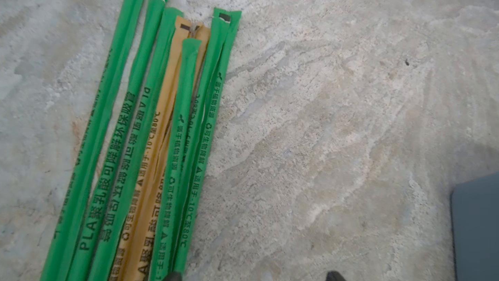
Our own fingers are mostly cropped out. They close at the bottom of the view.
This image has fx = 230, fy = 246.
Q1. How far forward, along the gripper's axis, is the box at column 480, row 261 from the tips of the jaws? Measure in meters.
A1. 0.046m

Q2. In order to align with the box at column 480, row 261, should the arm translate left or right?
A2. Right

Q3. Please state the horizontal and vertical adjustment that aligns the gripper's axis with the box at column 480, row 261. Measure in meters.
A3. Right by 0.153m, down by 0.047m

